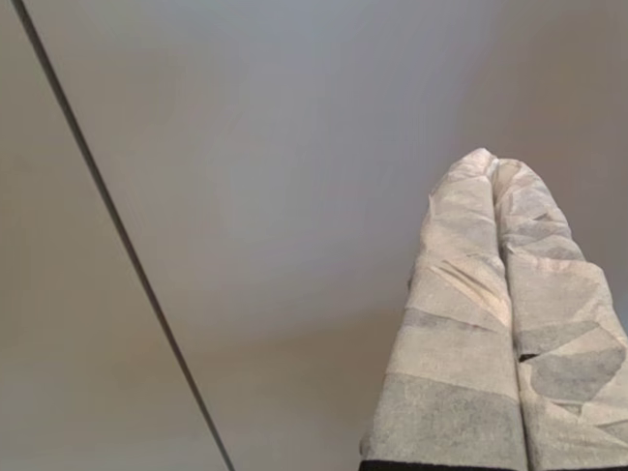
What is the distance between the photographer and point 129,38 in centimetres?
32.5

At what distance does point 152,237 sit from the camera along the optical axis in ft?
1.377

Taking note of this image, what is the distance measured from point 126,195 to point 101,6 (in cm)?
11.7

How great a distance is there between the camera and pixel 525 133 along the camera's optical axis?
41.2cm

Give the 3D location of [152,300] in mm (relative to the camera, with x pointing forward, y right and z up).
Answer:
(462, -107, -44)

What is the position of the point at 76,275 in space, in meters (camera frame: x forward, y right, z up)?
(0.429, -0.144, -0.024)

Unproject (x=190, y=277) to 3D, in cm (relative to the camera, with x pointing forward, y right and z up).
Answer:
(44.9, -8.0, -2.7)

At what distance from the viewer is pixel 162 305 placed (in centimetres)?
46.1

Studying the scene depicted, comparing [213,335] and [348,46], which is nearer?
[348,46]

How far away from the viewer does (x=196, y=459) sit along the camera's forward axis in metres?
0.599

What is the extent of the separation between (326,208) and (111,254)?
5.35 inches

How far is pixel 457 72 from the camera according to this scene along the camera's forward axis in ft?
1.210

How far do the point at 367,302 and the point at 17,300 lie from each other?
0.766ft

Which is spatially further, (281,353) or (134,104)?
(281,353)

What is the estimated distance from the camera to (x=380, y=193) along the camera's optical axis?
0.426 meters

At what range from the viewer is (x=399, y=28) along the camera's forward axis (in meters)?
0.344

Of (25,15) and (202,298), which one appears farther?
(202,298)

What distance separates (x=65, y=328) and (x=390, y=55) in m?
0.281

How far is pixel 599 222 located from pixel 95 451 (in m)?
0.452

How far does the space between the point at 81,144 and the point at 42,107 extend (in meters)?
0.027

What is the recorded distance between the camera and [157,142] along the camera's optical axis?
1.217 ft
